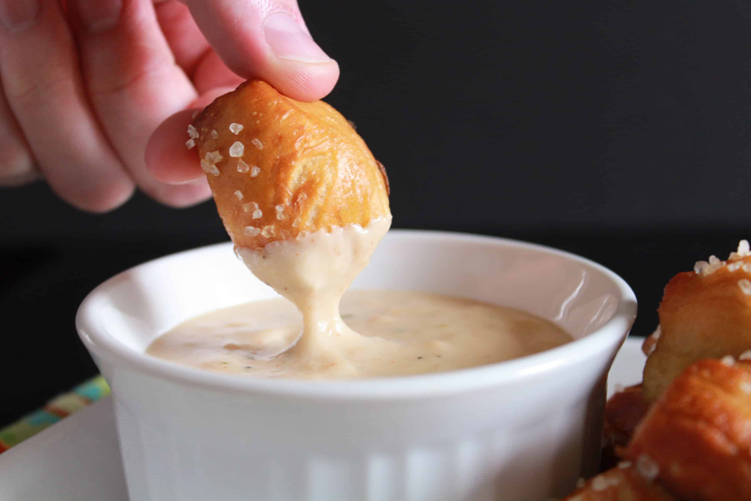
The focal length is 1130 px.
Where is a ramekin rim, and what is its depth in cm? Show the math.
Location: (380, 383)
Endpoints: (95, 353), (628, 330)
Size in the image = sqrt((628 - 95)^2 + (353 - 330)^2) = 533 px
Actual size ≈ 8.6 cm
Depth = focal length * actual size / size in the image = 1130 * 8.6 / 533 = 18.2 cm
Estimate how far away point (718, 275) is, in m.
0.20
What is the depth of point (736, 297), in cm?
19.5
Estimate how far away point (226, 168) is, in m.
0.21
